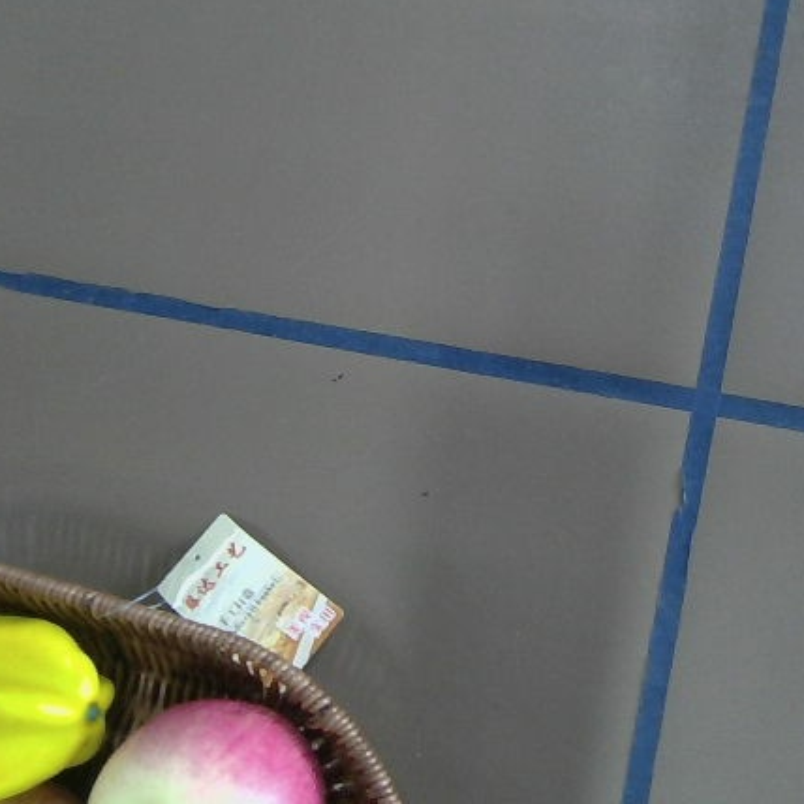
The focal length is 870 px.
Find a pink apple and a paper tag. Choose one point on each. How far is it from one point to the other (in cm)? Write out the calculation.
Pink apple: at (205, 752), depth ≈ 30.3 cm
Paper tag: at (230, 587), depth ≈ 37.0 cm
Offset across the image ≈ 4.2 cm
Depth offset = 37.0 - 30.3 = 6.7 cm
Distance = √(offset across the image² + depth offset²) = √(4.2² + 6.7²) = 7.9 cm
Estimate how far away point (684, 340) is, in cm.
36.4
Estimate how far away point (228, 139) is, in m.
0.41
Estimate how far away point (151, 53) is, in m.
0.42
